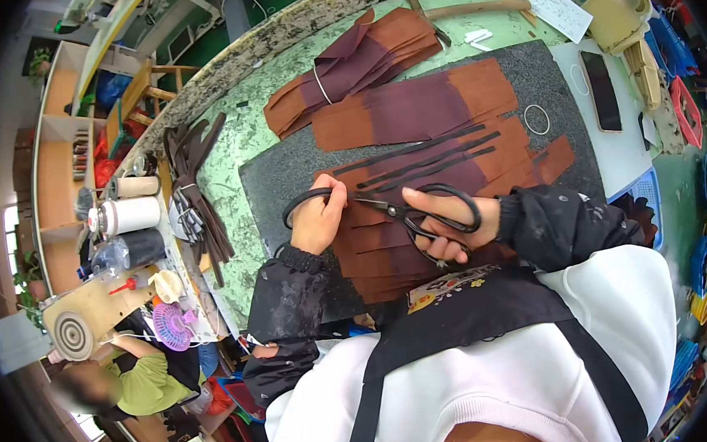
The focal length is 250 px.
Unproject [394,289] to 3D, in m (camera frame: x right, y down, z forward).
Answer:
(0.067, 0.113, 0.403)

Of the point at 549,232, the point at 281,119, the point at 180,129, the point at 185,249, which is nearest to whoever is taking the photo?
the point at 549,232

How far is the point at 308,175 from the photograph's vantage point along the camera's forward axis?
16.27 inches

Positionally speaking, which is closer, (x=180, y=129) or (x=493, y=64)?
(x=493, y=64)

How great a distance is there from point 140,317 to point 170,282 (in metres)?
0.46

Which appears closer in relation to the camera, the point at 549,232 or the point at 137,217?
the point at 549,232

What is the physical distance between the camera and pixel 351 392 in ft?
0.78

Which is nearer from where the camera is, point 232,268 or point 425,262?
point 425,262

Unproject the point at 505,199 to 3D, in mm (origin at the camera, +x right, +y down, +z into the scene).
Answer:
(170, -23, 248)

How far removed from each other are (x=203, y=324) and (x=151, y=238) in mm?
262

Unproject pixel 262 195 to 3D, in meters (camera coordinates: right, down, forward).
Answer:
(-0.165, -0.045, 0.439)

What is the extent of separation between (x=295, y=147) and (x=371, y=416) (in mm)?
399

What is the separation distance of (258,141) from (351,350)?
407 mm

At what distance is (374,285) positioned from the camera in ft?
1.31

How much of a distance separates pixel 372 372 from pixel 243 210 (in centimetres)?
39.8

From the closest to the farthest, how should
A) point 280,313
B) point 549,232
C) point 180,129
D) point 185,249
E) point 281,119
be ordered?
point 549,232
point 280,313
point 281,119
point 180,129
point 185,249

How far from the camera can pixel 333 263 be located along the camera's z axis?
423 mm

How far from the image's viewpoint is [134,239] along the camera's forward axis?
1.519 feet

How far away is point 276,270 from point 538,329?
288mm

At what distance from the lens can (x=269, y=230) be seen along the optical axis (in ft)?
1.46

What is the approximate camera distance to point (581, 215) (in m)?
0.20

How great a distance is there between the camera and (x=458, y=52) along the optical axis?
345mm

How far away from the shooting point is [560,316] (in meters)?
0.16
